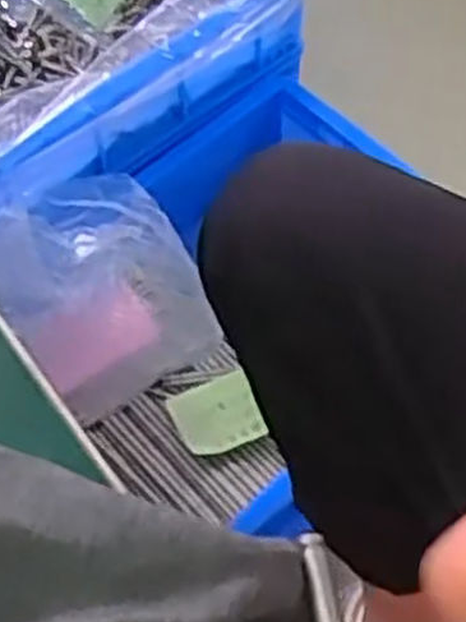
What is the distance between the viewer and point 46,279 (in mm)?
700

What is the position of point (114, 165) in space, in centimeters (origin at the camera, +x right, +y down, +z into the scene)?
(-10.1, -12.3, 82.7)

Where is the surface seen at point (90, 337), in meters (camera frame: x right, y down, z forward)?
(-0.108, 0.019, 0.754)

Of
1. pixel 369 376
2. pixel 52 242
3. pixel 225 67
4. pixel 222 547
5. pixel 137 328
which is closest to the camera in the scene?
pixel 222 547

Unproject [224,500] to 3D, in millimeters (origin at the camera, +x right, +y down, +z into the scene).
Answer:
(-7, 145, 784)

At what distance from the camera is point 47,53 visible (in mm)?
872

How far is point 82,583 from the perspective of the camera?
6.43 inches

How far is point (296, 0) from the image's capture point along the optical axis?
0.858 m

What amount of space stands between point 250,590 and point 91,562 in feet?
0.086

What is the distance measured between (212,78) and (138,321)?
9.19 inches

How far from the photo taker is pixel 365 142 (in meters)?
0.855

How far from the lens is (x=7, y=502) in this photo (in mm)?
168

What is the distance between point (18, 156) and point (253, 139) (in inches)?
9.03

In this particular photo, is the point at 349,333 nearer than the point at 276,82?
Yes

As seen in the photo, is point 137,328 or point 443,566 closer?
point 443,566

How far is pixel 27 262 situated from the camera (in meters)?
0.684

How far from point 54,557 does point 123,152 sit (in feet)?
2.279

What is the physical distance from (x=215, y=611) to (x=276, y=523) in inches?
22.93

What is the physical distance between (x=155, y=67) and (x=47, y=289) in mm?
201

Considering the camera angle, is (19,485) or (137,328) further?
(137,328)

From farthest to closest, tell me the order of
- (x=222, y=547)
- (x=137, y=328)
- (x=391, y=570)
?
(x=137, y=328)
(x=391, y=570)
(x=222, y=547)

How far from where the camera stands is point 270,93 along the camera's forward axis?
2.848 ft

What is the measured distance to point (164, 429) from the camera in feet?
2.637
